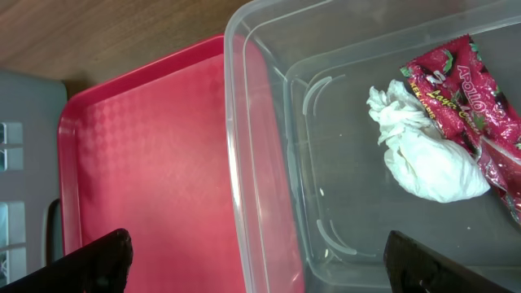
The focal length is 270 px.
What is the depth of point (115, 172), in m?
0.32
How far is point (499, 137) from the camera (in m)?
0.17
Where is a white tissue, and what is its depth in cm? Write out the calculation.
Position in the image: (433, 167)
Edge pixels: (369, 99), (462, 199)
Size in the image = √((462 − 369)² + (199 − 99)²) = 137 px
Physical size ≈ 8.5 cm
Depth = focal length × physical size ÷ size in the image = 270 × 8.5 ÷ 137 = 16.8 cm
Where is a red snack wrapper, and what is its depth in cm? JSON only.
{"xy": [458, 93], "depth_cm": 17.3}
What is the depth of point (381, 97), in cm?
18.9
